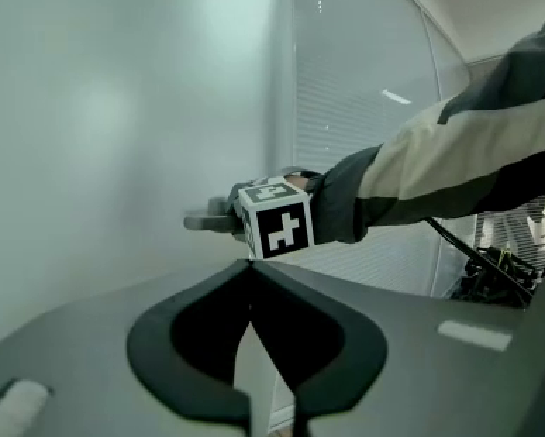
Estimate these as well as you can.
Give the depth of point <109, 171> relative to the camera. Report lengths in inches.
13.8 inches.
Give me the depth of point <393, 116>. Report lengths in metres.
0.753 metres.
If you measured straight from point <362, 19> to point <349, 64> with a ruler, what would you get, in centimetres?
28.0 centimetres.
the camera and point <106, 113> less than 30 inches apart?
Yep.
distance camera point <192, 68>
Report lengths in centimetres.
37.7 centimetres.
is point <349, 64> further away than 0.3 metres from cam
Yep.
